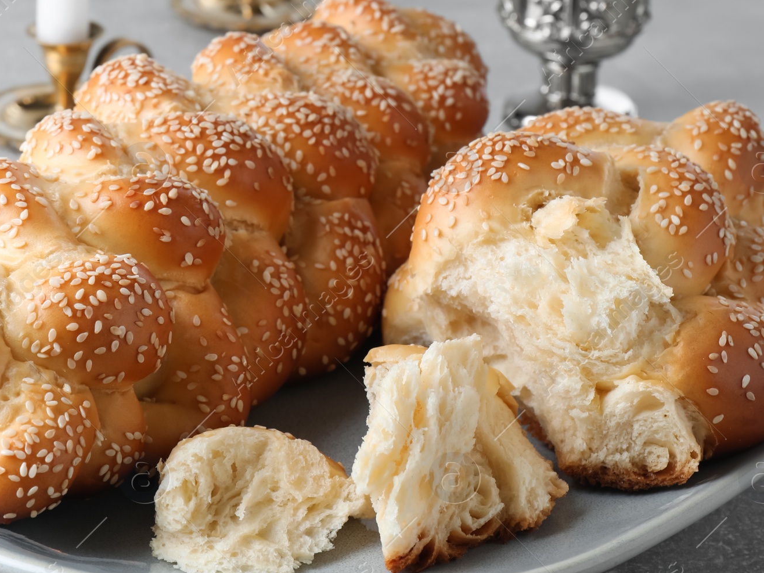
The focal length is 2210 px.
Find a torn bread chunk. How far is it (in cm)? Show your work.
Pixel: (447, 456)
Opposite edges: (419, 348), (469, 546)
Span in the image = √((469 − 419)² + (546 − 348)²) = 204 px
Actual span ≈ 6.4 cm
Distance from the camera = focal length × actual span ÷ span in the image = 2210 × 6.4 ÷ 204 = 69.3 cm
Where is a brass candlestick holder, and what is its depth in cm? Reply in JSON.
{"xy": [44, 94], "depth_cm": 99.9}
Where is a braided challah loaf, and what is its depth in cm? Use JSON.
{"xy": [417, 62], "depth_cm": 89.4}
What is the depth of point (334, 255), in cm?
78.9
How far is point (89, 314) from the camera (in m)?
0.700
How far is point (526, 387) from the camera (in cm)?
74.2
